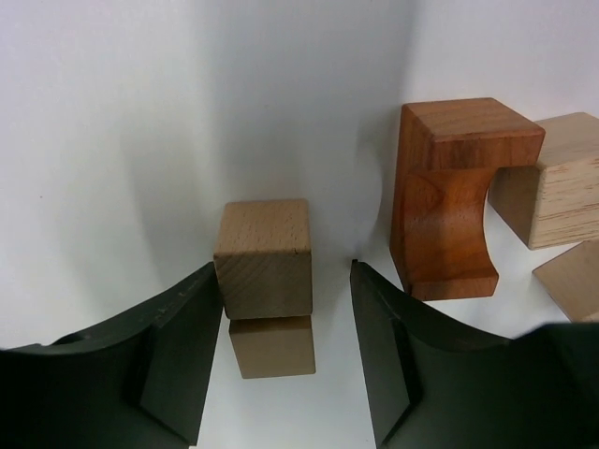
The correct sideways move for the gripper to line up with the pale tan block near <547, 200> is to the right.
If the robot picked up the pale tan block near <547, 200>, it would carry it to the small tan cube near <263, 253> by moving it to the left in the frame.
